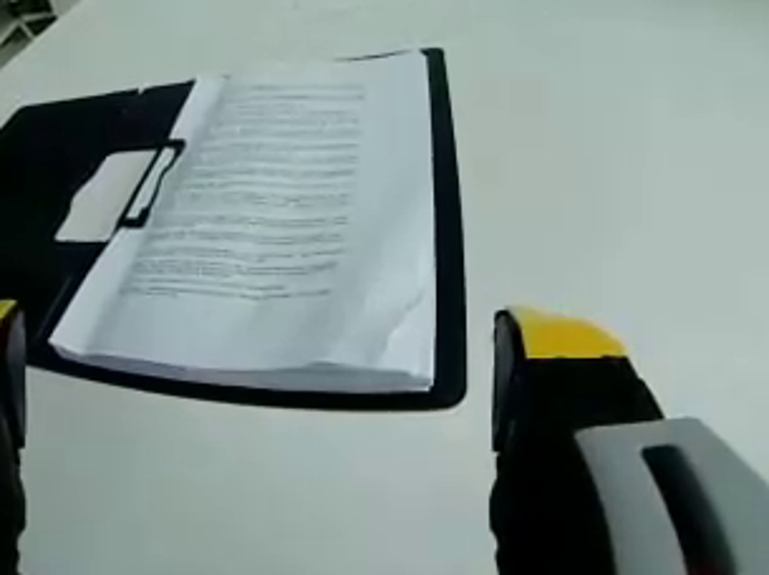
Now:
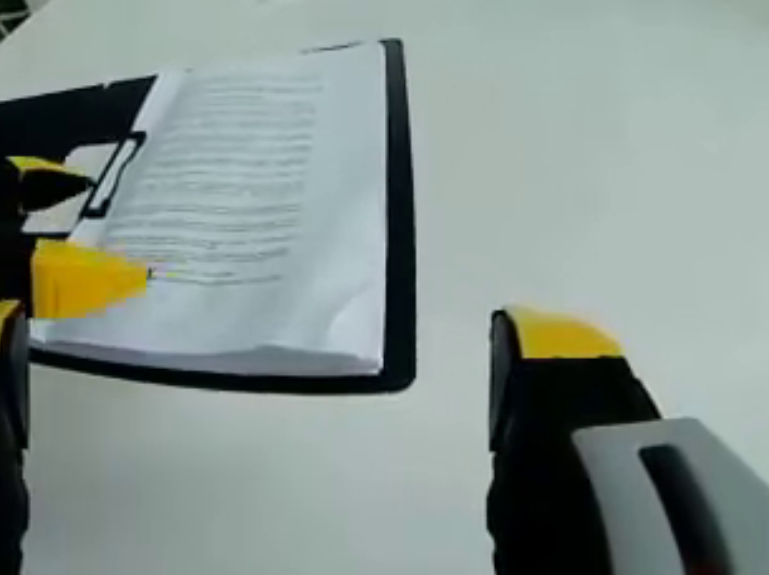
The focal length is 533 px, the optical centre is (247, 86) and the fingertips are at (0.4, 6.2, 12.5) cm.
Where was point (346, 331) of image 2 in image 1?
[399, 347]
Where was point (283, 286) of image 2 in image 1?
[333, 300]
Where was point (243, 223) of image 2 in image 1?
[289, 235]
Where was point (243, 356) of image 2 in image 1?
[293, 373]
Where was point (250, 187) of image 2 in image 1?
[296, 199]
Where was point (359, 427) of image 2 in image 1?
[408, 443]
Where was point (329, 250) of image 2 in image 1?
[379, 265]
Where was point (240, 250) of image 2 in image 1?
[288, 263]
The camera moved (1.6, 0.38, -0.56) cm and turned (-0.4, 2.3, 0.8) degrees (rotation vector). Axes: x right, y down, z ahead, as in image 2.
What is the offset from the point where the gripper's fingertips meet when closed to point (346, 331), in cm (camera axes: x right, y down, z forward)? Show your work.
Match in image 1: (399, 347)
Lens distortion: too large to triangulate
Depth ≈ 22.6 cm
Right of the camera ≈ 4.6 cm
Down from the camera ≈ 11.3 cm
Offset = (right, down, depth) - fingertips = (4.6, 11.3, 22.6) - (0.4, 6.2, 12.5) = (4.2, 5.1, 10.1) cm
Between the fingers? no
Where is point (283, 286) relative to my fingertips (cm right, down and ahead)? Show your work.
Match in image 1: (333, 300)
Lens distortion: too large to triangulate
Depth ≈ 26.1 cm
Right of the camera ≈ 1.9 cm
Down from the camera ≈ 10.3 cm
Offset = (right, down, depth) - fingertips = (1.9, 10.3, 26.1) - (0.4, 6.2, 12.5) = (1.5, 4.1, 13.6) cm
Between the fingers? no
